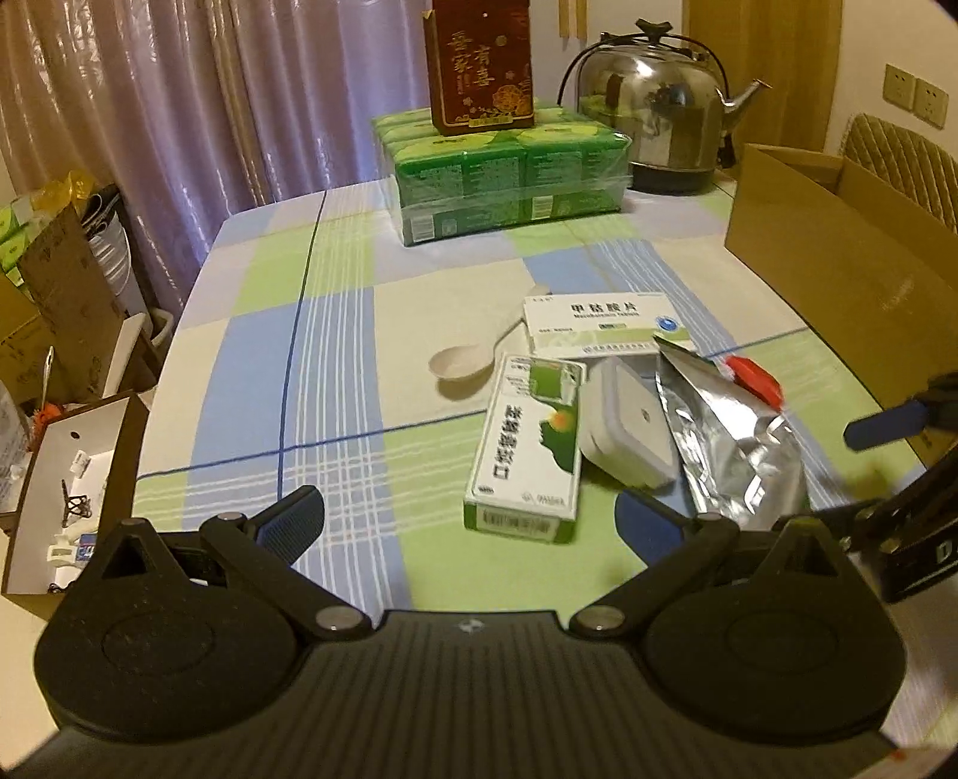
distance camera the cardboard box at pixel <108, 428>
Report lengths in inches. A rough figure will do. The cardboard box at pixel <108, 428> sits about 20 in away.
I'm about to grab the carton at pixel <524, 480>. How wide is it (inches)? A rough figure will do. 2 in or so.
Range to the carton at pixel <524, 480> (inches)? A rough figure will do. Around 9 in.
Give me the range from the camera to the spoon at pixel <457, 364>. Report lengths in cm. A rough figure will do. The spoon at pixel <457, 364> sits about 31 cm away.
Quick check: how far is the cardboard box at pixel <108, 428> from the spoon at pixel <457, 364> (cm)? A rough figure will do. I'd say 61 cm.
